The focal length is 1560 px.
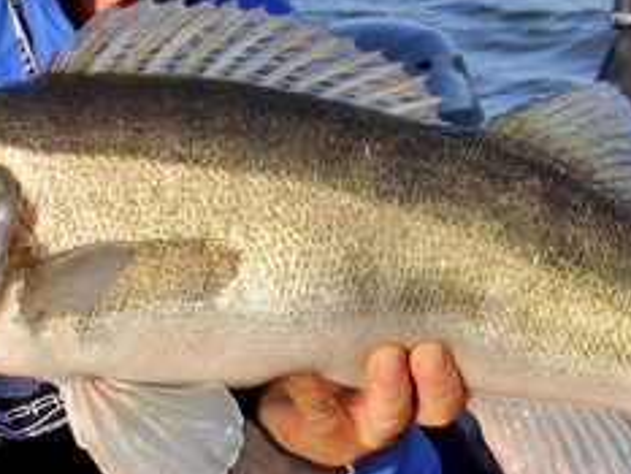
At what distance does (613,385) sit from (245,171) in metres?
0.66

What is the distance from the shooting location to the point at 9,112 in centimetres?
217

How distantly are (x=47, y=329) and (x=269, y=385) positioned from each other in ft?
1.77

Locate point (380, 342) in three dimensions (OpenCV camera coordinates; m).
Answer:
(0.10, 0.16, 2.33)

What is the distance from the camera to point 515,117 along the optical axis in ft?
7.91

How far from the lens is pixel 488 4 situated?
11.2 m

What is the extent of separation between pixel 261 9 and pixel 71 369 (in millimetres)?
596

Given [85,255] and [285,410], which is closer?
[85,255]

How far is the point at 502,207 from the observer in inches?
91.5

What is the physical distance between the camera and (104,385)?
2268mm

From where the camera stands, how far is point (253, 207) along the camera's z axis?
2.21 metres

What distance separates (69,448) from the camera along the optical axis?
9.13ft

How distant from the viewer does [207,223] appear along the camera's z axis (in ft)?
7.20

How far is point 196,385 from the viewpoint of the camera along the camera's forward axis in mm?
2286

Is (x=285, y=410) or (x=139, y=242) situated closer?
(x=139, y=242)

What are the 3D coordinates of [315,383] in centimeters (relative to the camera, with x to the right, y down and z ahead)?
(0, 23, 248)

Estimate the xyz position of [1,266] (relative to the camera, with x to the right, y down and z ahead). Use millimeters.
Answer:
(-424, 40, 2111)

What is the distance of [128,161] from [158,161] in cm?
4

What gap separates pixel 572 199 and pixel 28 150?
2.69 feet

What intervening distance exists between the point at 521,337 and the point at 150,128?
0.64m
